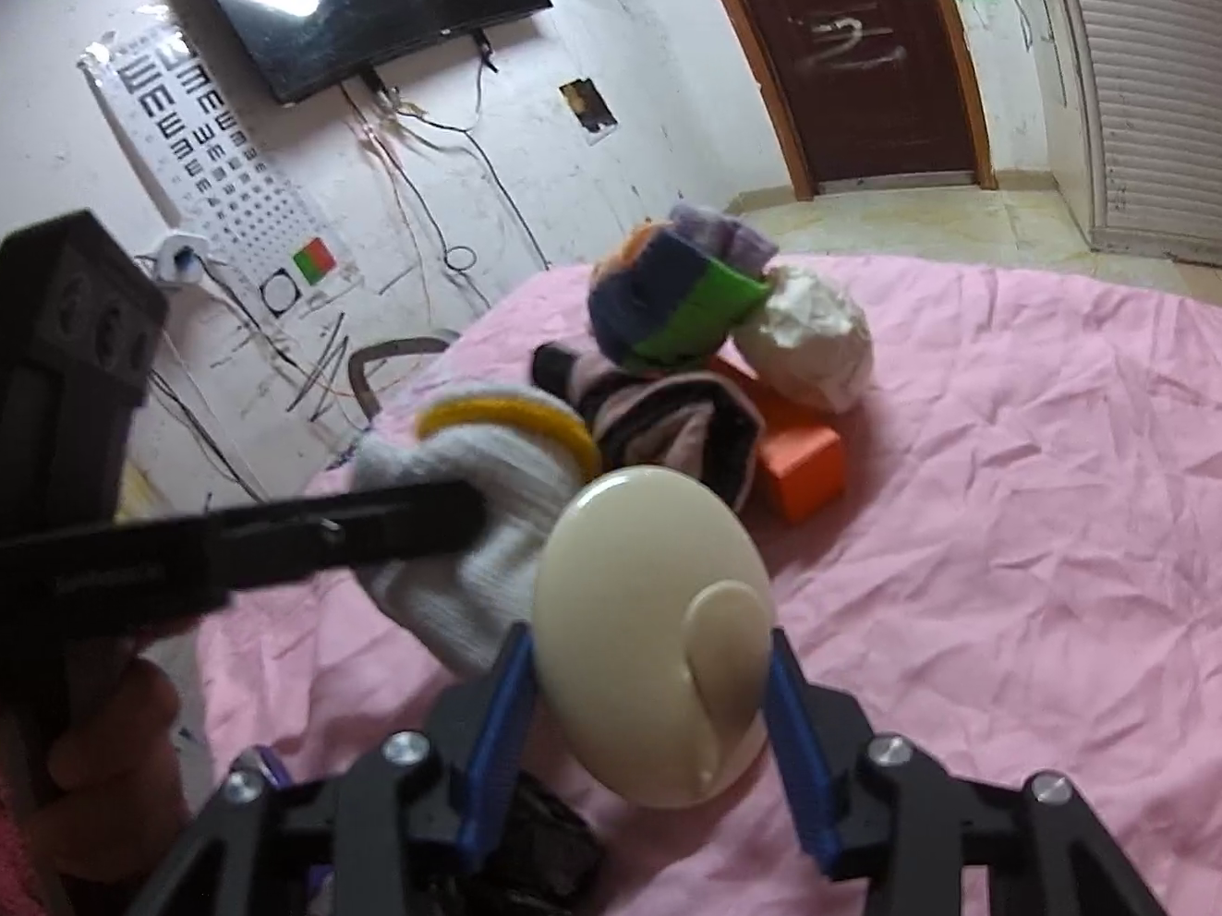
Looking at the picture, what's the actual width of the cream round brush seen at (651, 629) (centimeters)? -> 4.7 cm
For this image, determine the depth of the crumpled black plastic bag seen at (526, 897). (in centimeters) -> 8.7 cm
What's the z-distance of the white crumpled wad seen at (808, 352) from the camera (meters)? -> 0.160 m
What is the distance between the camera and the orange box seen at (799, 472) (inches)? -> 6.2 in
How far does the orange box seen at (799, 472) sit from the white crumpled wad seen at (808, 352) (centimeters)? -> 3.6 cm
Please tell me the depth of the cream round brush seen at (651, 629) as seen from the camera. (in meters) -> 0.103 m
